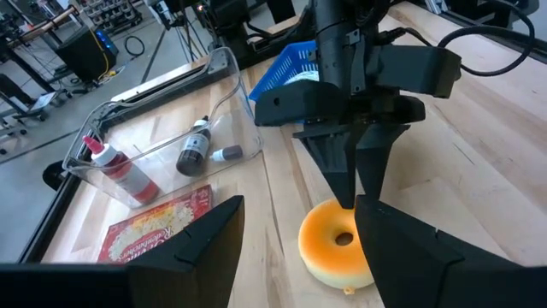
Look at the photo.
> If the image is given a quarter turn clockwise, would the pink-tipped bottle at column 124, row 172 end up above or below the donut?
above
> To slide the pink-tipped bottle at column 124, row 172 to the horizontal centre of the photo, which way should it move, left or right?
right
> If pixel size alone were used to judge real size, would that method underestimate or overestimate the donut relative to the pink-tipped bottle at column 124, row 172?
overestimate
